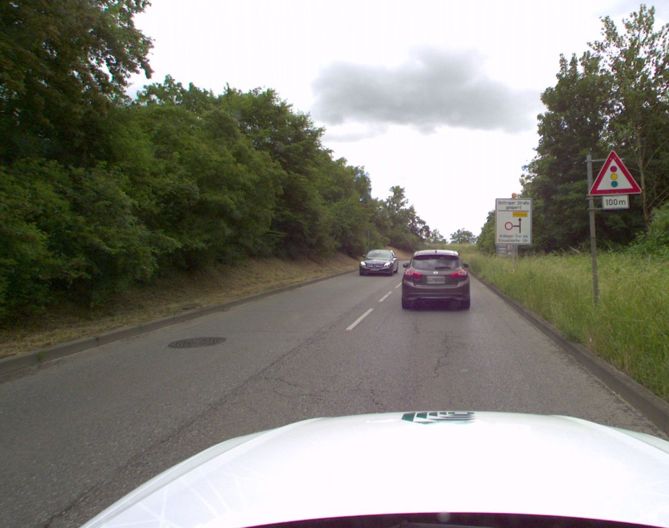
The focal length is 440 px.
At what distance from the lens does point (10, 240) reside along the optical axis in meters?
8.24

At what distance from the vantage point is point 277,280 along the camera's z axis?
19.8 meters

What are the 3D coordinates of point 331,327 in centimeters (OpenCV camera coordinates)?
(3, 123, 905)

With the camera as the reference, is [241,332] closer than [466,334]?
No

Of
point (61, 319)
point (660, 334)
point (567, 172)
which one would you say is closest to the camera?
point (660, 334)

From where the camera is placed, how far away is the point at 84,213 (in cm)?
1034

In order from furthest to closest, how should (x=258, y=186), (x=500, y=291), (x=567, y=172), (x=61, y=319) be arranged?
(x=567, y=172)
(x=258, y=186)
(x=500, y=291)
(x=61, y=319)

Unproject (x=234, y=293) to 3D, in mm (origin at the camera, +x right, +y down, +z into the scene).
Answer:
(-2796, 856, 14313)

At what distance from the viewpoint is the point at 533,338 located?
712 centimetres

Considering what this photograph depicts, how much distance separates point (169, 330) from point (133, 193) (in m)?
3.87

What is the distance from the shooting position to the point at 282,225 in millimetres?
23873

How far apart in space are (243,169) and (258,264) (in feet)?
24.4

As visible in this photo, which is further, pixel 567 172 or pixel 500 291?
pixel 567 172

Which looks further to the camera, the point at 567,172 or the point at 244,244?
the point at 567,172

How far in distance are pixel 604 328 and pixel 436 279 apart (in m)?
5.47

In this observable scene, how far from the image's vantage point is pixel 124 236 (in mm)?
9774

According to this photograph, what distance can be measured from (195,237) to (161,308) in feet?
7.55

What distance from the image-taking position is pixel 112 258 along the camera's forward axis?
1083 cm

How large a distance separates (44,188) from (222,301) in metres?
4.52

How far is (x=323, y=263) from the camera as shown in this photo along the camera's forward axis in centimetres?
2980

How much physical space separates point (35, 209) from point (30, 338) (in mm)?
1993

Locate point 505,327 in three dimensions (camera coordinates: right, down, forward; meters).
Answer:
(3.32, 1.23, 8.16)

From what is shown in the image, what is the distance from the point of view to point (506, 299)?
1210 centimetres
